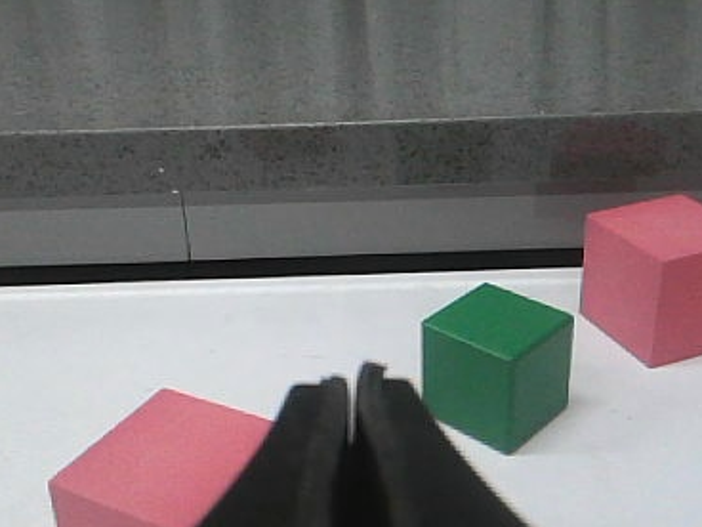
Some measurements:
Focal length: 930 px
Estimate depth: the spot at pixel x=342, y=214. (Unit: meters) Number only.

0.55

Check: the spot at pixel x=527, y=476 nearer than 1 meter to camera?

yes

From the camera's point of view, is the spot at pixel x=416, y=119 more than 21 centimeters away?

yes

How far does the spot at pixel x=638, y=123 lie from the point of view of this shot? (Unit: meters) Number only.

0.52

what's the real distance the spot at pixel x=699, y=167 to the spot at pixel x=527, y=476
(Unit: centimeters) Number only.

23

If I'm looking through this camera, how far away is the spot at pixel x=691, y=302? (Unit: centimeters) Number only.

46

